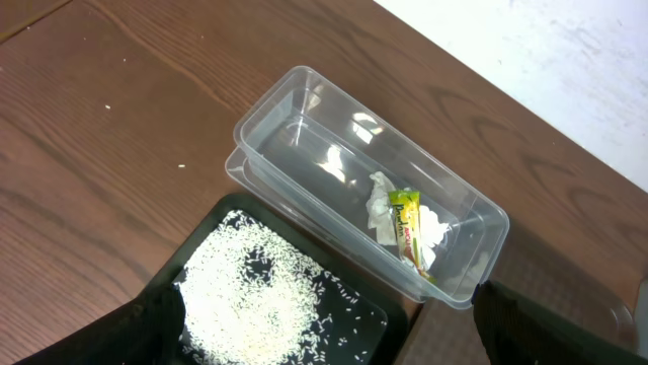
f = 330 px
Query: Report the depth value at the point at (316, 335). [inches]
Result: That's 15.6 inches.
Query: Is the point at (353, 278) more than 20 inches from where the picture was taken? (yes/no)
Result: No
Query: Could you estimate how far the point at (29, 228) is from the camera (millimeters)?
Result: It's roughly 373 millimeters from the lens.
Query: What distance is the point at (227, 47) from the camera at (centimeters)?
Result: 51.3 centimeters or so.
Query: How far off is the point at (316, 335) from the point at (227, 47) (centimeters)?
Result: Close to 43.7 centimeters.
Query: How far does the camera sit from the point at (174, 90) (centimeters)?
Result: Depth: 47.0 centimeters.
